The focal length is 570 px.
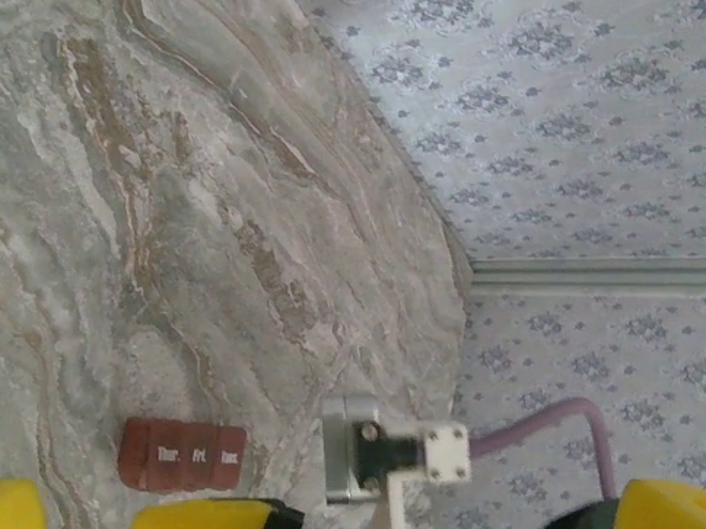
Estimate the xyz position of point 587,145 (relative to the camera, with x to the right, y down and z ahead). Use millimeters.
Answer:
(236, -121, 599)

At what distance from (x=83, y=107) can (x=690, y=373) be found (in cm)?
74.9

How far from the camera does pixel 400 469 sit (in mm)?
204

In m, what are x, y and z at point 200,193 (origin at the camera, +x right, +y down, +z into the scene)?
(-0.099, -0.046, 0.368)

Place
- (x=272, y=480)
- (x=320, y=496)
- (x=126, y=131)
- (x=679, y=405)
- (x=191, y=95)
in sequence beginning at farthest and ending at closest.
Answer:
1. (x=679, y=405)
2. (x=320, y=496)
3. (x=272, y=480)
4. (x=191, y=95)
5. (x=126, y=131)

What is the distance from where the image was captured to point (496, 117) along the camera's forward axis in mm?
585

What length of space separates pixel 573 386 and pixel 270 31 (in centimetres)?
61.1

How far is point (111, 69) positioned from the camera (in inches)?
12.21

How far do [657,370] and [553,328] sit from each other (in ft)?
0.464

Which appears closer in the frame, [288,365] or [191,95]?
[191,95]

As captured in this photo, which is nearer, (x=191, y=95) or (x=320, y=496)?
(x=191, y=95)

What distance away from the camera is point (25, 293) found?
0.264 meters

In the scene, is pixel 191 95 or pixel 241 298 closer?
pixel 191 95

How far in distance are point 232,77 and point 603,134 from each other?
37.5 centimetres

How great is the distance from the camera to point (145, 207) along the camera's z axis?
329 mm

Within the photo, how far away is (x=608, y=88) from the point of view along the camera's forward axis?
1.716 feet

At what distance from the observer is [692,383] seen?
72.8 cm

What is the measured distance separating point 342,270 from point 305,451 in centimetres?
16.3

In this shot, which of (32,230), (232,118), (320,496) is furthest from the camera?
(320,496)

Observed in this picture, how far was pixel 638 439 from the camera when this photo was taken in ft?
2.385

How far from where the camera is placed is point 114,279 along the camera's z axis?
30.9cm

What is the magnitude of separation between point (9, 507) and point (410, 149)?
614 mm

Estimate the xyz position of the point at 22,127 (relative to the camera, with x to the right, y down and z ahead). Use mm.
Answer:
(-157, -65, 266)
